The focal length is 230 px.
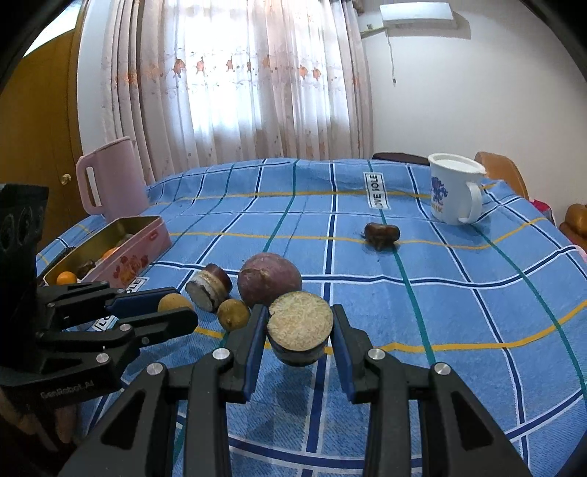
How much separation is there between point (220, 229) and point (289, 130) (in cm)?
140.2

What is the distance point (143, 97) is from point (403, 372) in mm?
1347

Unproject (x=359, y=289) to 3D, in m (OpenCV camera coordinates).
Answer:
(0.056, 0.032, 0.192)

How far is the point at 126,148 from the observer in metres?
0.404

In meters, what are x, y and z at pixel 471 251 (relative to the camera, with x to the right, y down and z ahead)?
(0.223, -0.001, 0.222)

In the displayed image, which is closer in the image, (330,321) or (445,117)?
(330,321)

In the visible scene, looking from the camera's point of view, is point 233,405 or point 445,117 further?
point 445,117

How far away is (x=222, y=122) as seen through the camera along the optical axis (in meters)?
1.161

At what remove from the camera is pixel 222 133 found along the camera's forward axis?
1.195 metres

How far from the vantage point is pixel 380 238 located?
9.60 inches

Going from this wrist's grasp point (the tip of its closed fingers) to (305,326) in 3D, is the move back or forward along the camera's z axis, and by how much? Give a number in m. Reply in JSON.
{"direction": "back", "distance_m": 0.025}

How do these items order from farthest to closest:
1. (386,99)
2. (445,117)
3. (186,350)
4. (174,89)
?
(386,99)
(445,117)
(174,89)
(186,350)

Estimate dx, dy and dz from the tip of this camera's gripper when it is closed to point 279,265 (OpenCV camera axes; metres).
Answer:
(-0.013, -0.027, 0.036)

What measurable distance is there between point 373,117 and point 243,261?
8.459 ft

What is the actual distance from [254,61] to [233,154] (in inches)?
27.31

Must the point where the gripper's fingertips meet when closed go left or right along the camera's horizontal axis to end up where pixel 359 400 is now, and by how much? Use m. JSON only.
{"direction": "right", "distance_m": 0.021}

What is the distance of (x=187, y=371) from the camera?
0.070 meters

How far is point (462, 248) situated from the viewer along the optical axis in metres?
0.233

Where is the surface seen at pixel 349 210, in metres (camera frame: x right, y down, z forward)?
(0.086, -0.068, 0.350)

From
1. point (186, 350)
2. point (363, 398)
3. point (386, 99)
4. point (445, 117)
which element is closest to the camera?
point (363, 398)

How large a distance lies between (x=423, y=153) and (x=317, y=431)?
2550 millimetres

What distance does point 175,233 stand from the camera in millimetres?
336

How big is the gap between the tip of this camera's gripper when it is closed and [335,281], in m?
0.085

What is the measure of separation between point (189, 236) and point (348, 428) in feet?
1.057

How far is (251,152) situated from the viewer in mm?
1356

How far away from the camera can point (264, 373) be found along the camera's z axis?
134 mm
